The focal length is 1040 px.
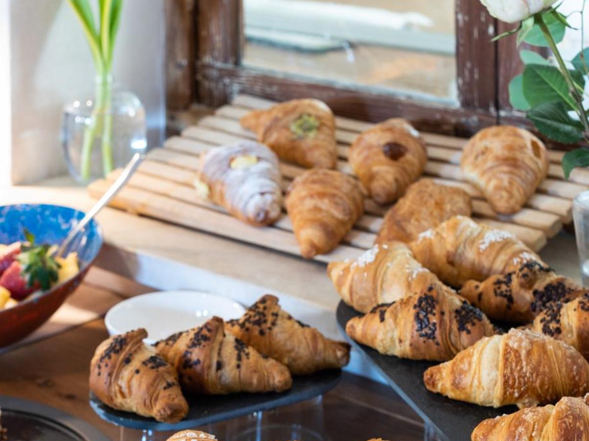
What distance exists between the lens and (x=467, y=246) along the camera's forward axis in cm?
130

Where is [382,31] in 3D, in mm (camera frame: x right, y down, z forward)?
(152, -328, 1824)

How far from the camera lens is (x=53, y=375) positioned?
1.39 m

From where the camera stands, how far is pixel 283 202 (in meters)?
1.64

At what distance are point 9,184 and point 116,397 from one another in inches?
35.5

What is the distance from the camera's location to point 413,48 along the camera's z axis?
5.88 ft

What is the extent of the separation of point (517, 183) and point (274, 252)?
37 centimetres

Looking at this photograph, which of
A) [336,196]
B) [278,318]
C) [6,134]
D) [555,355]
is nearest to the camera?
[555,355]

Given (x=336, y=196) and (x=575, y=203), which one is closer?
(x=575, y=203)

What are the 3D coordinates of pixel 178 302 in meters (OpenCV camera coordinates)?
(-0.17, 0.12, 1.47)

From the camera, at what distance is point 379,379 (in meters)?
1.37

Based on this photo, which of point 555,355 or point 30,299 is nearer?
point 555,355

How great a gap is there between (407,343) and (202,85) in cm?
109

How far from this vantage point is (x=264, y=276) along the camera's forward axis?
1505mm

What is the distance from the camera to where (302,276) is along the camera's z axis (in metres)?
1.50

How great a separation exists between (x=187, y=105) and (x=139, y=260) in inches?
22.7

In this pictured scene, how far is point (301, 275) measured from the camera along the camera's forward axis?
59.3 inches

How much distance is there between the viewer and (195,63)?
6.85 ft

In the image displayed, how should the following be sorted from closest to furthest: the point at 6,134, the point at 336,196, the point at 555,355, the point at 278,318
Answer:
the point at 555,355 → the point at 278,318 → the point at 336,196 → the point at 6,134

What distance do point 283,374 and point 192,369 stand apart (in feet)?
0.34

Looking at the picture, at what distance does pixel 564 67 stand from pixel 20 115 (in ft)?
3.55

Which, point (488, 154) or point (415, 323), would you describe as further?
point (488, 154)

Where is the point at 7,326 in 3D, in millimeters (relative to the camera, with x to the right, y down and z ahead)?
(-390, 145, 1389)
